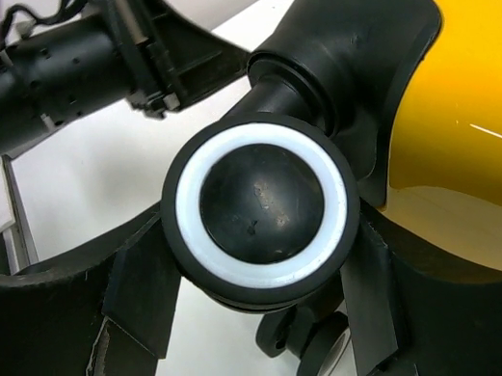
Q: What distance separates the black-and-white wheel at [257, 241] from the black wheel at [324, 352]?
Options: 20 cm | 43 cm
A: 20 cm
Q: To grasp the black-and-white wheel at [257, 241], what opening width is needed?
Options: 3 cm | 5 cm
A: 5 cm
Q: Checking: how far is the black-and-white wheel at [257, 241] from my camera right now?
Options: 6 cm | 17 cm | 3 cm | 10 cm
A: 10 cm
